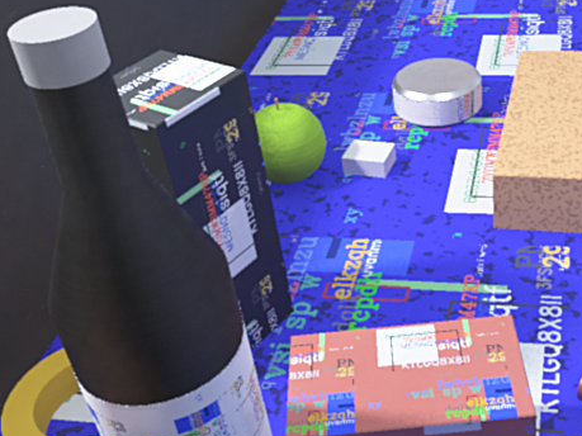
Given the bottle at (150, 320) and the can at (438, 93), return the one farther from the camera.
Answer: The can is deeper.
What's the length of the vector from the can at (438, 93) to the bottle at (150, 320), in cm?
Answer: It's about 51.3 cm.
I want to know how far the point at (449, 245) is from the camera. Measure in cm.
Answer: It's about 66.5 cm away.
